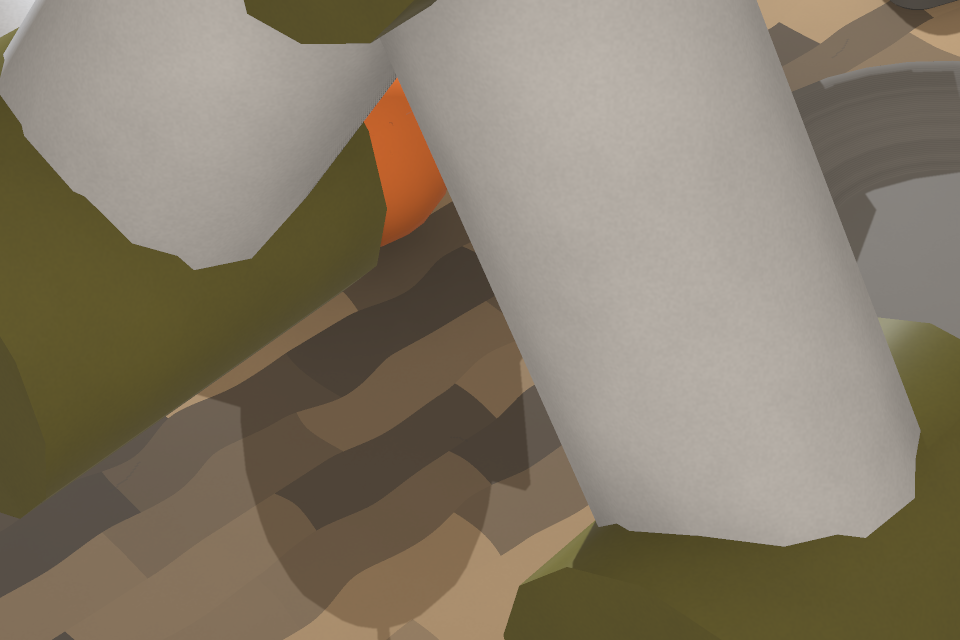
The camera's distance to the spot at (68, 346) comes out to 0.38 m.
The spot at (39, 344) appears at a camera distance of 0.37 m.
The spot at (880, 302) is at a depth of 0.60 m.
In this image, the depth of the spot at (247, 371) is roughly 0.59 m.
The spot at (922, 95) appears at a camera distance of 0.65 m.
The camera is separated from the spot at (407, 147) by 0.59 m.
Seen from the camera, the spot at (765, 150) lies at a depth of 0.35 m.
